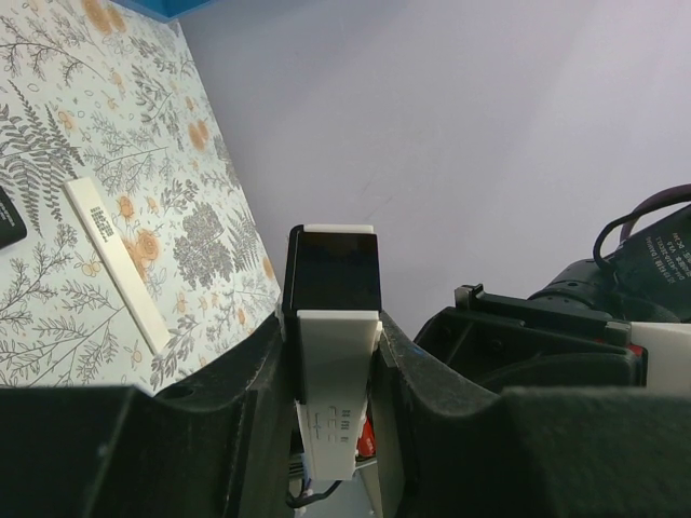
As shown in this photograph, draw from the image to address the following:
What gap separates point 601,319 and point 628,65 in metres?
0.652

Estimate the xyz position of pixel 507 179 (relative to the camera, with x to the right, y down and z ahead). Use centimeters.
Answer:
(29.0, -14.2, 71.7)

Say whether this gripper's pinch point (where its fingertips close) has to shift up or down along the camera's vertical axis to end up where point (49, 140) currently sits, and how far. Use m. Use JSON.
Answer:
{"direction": "up", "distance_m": 0.107}

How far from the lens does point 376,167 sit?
725mm

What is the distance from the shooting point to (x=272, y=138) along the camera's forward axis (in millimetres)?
720

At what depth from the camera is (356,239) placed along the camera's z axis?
11.2cm

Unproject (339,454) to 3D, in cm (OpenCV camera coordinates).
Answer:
(0.1, 7.8, 17.2)

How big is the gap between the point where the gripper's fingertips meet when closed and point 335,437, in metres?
0.047

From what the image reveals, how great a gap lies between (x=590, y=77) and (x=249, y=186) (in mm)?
580

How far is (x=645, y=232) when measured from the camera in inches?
9.69

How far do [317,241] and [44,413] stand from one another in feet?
0.270

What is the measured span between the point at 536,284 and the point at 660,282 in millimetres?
571

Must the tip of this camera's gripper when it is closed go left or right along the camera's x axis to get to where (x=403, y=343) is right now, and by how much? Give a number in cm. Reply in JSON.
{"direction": "right", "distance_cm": 1.8}

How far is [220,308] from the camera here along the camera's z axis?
49.9cm

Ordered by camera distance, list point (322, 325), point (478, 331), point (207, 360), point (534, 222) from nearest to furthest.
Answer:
point (322, 325) < point (478, 331) < point (207, 360) < point (534, 222)

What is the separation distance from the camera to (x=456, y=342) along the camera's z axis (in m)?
0.230

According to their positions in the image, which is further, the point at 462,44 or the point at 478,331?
the point at 462,44

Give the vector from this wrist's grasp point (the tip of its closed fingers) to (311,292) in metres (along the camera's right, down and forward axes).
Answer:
(-0.005, -0.011, -0.047)

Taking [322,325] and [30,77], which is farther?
[30,77]

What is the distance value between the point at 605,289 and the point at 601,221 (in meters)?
0.563

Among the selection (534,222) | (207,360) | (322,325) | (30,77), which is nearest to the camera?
(322,325)

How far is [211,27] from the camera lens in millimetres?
673

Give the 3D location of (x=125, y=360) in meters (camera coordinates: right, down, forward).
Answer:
(-0.158, 0.074, 0.315)

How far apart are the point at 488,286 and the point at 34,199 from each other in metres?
0.699

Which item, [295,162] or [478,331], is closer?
[478,331]

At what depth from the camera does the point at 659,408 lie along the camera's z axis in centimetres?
3.3

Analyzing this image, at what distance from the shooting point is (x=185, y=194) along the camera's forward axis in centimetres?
49.1
